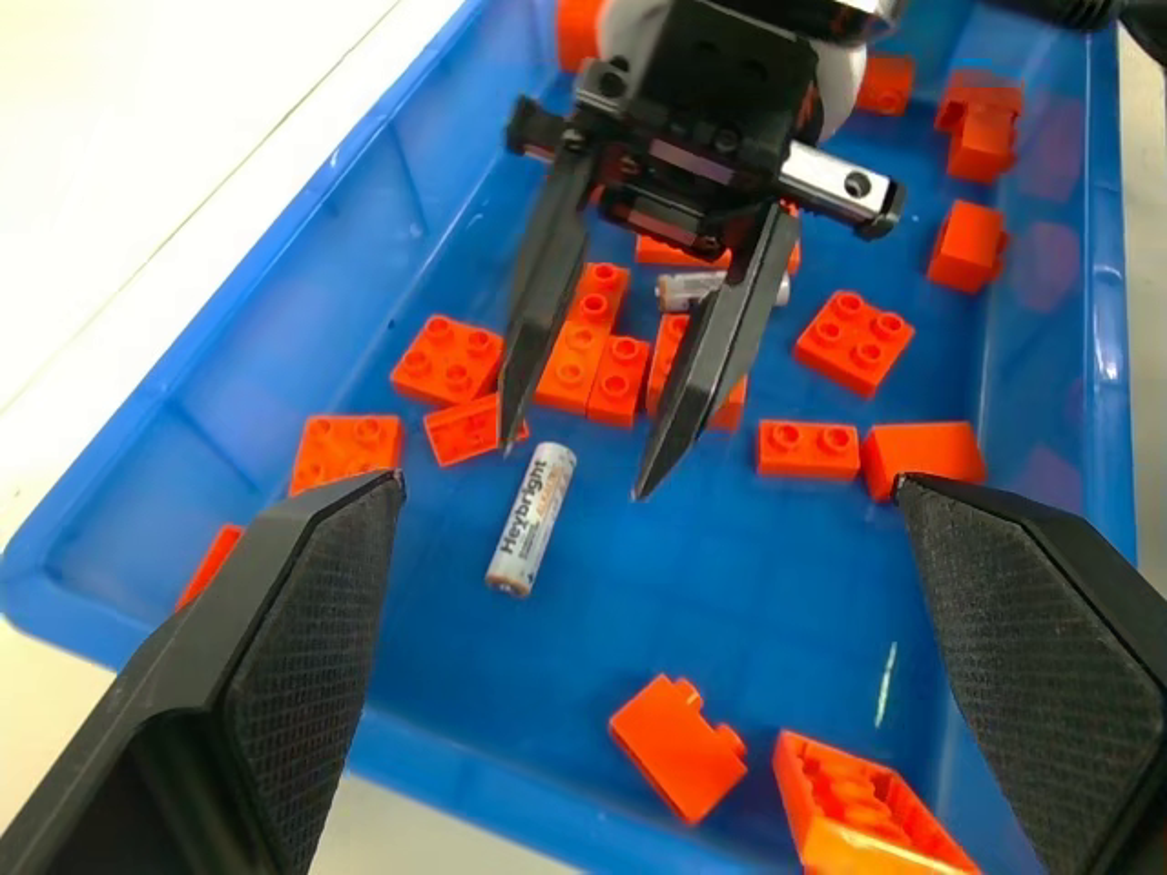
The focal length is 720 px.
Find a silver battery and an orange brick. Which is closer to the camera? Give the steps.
Silver battery: at (679, 290), depth ≈ 24.5 cm
Orange brick: at (921, 447), depth ≈ 21.0 cm
Compare the depths: 21.0 < 24.5
Closer: orange brick
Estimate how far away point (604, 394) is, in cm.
22.6
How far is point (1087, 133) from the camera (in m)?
0.224
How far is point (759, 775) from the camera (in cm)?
17.9
